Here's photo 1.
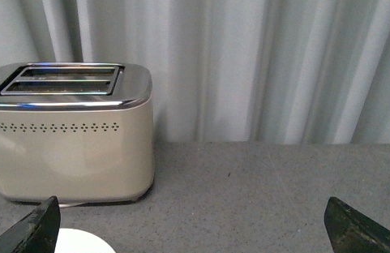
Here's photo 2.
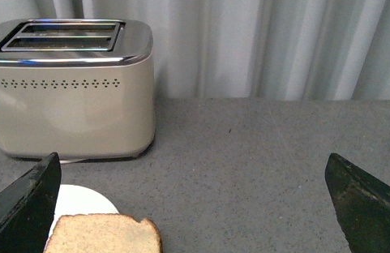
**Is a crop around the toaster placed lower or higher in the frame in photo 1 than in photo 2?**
lower

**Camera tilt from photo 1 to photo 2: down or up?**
down

